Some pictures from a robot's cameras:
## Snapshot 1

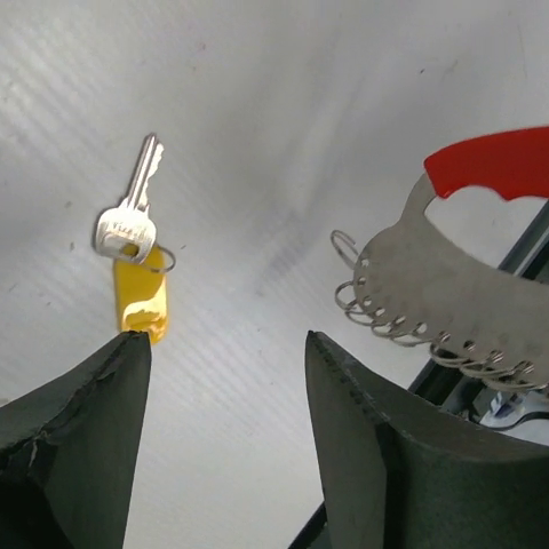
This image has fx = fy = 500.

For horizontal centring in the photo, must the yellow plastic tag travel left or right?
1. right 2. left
1.
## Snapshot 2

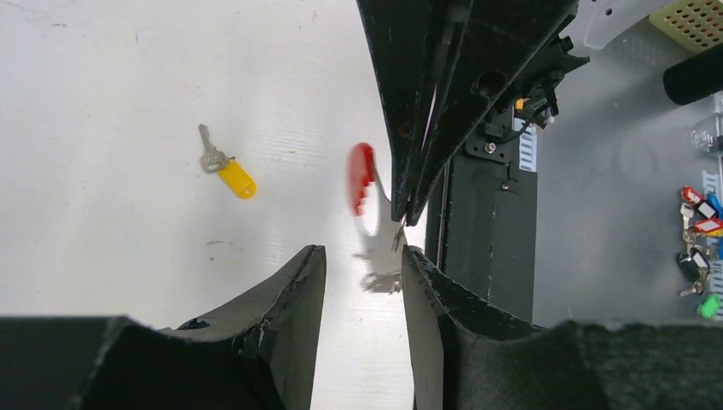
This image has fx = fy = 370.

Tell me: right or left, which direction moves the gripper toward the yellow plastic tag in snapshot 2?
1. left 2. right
1.
